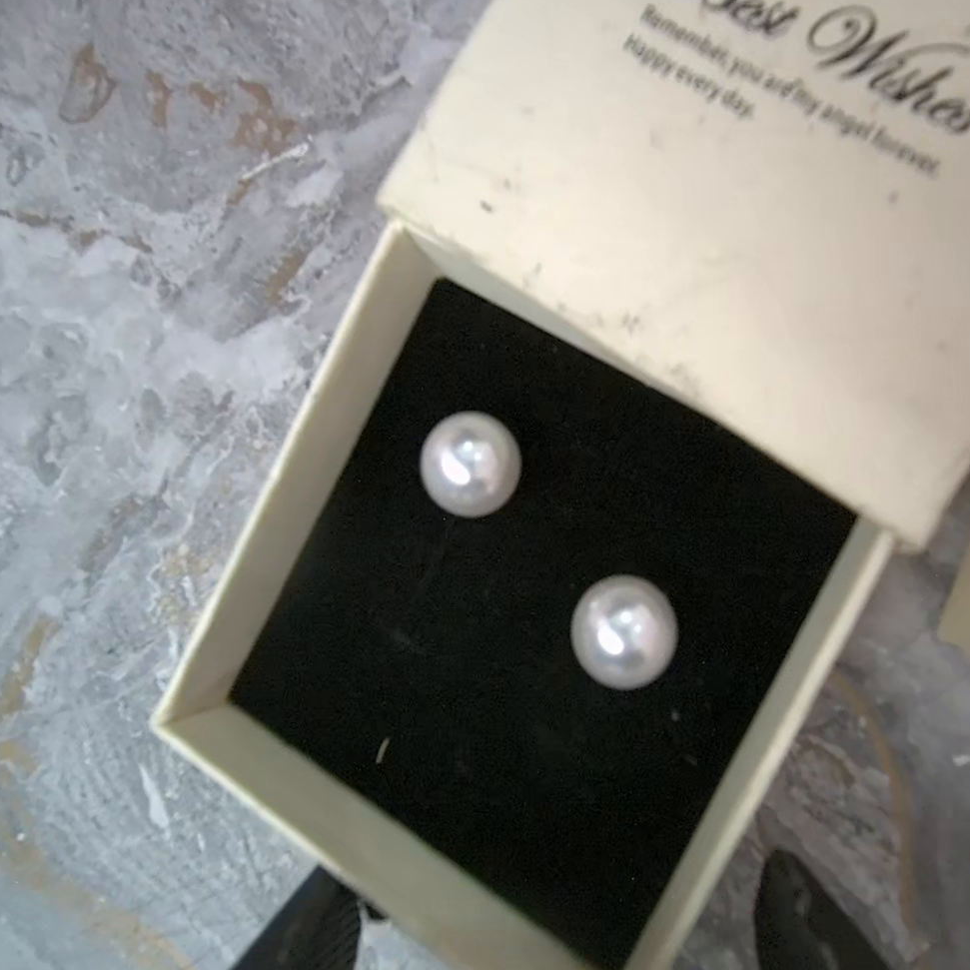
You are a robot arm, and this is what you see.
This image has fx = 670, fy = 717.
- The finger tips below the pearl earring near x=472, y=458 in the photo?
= yes
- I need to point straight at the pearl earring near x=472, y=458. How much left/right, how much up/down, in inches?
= 0.6 to the left, then 2.0 up
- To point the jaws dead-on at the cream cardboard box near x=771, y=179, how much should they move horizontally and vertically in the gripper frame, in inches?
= 1.0 to the right, then 3.4 up
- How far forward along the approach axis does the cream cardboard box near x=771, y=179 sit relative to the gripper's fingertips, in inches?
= 1.1
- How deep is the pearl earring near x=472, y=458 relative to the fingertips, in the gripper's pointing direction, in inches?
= 1.1
